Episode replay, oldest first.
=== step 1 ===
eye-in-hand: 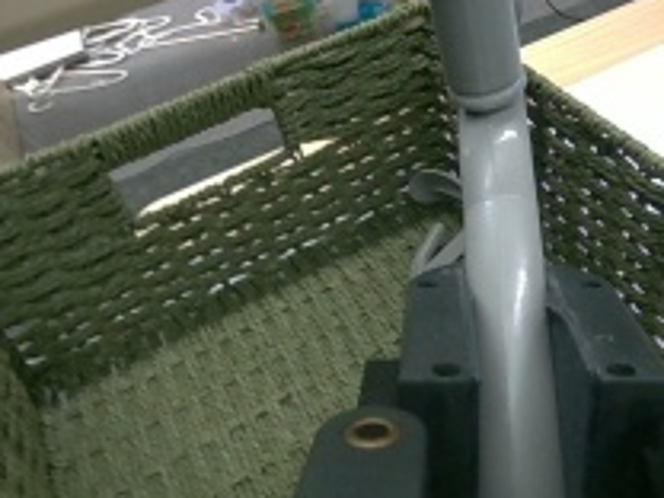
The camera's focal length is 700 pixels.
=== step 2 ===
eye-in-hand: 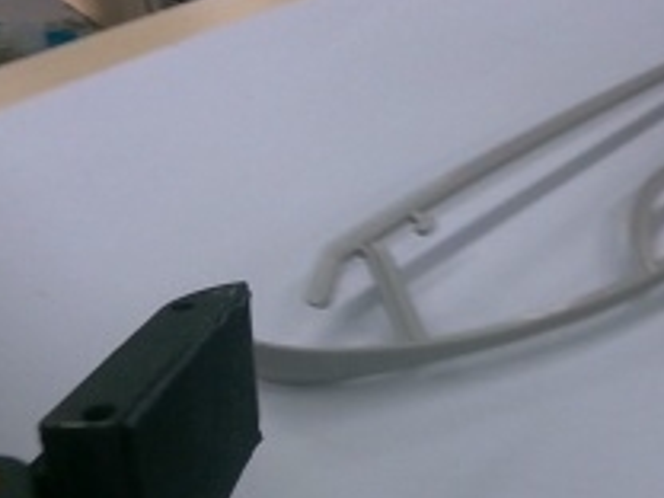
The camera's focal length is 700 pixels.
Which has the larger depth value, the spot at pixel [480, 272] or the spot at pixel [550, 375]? The spot at pixel [480, 272].
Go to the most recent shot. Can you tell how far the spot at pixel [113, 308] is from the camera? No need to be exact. About 12 inches.
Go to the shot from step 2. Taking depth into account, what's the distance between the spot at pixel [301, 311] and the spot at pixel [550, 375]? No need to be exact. About 4 inches.
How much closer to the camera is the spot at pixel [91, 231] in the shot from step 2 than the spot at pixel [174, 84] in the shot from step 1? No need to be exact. 64 inches.
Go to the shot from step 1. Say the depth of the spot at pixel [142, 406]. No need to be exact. About 14 inches.
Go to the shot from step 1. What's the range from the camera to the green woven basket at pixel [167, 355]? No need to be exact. About 14 inches.
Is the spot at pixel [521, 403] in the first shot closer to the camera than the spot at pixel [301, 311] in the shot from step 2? Yes.
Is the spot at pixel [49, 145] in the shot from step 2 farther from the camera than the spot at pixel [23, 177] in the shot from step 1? Yes.
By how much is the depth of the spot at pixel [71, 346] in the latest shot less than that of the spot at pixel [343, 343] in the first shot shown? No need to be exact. 2 inches.
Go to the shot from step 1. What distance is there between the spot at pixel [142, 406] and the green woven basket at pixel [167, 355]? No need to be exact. About 1 inch.
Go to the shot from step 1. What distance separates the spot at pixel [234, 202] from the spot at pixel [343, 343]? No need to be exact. About 4 inches.
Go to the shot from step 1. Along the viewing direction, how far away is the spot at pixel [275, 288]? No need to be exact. About 15 inches.
